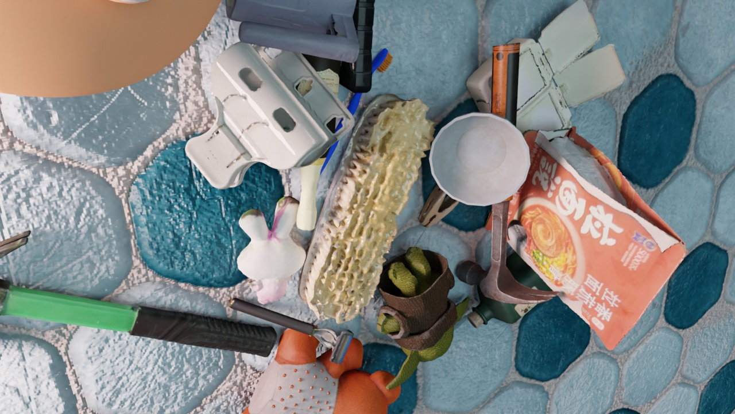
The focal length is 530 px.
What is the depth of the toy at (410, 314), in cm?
66.2
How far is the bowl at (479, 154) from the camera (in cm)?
58.2
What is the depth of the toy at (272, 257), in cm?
58.1
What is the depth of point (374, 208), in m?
0.573
